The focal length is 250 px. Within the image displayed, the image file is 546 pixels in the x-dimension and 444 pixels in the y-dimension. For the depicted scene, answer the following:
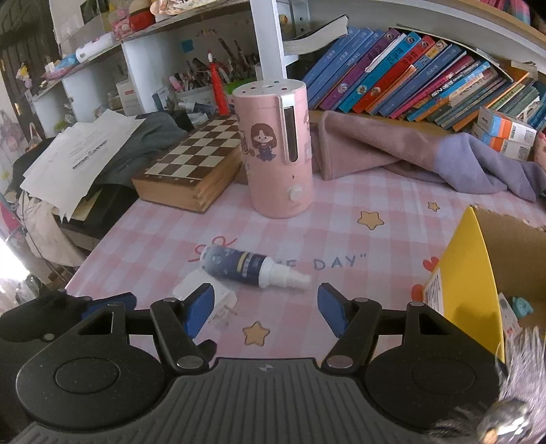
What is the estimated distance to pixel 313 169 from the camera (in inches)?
15.40

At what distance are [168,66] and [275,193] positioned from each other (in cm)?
65.6

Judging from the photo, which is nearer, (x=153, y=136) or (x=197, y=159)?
(x=197, y=159)

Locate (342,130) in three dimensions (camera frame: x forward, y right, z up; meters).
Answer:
(0.374, 0.125, 0.155)

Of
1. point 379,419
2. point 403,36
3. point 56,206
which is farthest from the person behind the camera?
point 56,206

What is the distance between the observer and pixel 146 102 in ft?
2.024

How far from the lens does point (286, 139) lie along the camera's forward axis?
253mm

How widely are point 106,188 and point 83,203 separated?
0.068 meters

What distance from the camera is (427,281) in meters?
0.216

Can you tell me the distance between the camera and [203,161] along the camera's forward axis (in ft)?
1.236

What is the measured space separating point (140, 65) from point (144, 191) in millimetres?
449

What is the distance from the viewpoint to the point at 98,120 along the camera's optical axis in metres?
0.561

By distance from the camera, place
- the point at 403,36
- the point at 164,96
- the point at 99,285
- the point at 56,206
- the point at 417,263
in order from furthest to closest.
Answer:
the point at 164,96 > the point at 56,206 > the point at 403,36 > the point at 99,285 > the point at 417,263

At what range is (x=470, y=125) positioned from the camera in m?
0.365

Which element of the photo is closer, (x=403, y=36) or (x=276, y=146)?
(x=276, y=146)

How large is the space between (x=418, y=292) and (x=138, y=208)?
43.1 centimetres

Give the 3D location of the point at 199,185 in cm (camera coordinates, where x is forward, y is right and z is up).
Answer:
(33.6, -8.9, 5.8)

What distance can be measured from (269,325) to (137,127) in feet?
1.474

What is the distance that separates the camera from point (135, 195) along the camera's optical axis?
1.448 feet

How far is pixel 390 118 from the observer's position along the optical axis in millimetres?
447

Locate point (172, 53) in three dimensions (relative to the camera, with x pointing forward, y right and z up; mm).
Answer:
(639, -296, 559)

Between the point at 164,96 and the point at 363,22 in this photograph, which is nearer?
the point at 363,22

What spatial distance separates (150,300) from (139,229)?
0.138m
